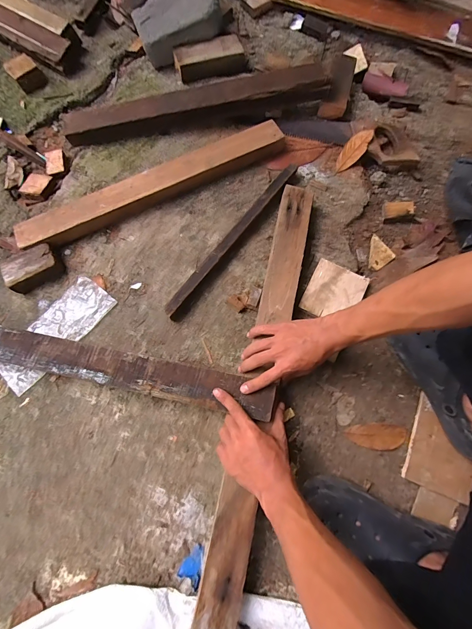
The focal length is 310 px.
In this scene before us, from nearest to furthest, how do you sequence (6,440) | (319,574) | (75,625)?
(319,574), (75,625), (6,440)

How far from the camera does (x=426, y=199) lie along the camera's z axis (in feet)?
2.240

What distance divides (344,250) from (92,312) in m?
0.507

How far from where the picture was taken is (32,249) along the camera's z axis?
1.964ft

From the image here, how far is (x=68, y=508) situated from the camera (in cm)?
52.0

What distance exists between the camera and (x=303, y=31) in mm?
772

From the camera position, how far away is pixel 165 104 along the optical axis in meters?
0.642

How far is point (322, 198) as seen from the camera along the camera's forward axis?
65.9cm

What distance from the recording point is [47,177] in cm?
69.1

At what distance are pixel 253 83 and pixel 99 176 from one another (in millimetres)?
372

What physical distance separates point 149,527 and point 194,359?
278 mm

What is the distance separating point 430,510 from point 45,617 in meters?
0.619

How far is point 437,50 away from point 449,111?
16.3 cm

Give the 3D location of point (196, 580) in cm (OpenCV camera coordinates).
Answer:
(-6.0, 40.7, 48.4)

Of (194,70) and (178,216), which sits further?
(194,70)

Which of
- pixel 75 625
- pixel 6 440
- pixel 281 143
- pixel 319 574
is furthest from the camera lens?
pixel 281 143

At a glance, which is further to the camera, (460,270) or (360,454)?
(360,454)

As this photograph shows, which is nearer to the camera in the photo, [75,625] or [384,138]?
[75,625]

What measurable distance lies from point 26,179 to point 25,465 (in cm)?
58.0

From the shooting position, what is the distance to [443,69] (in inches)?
29.53

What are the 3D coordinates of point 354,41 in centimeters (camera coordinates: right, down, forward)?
(28.8, -66.4, 76.4)

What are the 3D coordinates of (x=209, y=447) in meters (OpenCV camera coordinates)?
(-0.045, 0.227, 0.539)

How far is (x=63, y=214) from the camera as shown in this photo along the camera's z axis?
608mm
